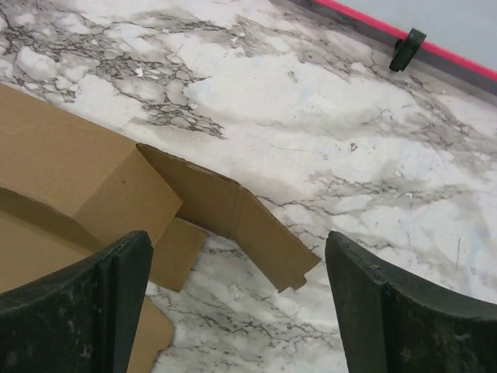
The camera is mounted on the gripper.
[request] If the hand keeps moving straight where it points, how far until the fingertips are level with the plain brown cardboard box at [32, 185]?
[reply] Around 1.8 centimeters to go.
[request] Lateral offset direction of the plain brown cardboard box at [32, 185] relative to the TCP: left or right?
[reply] I'd say left.
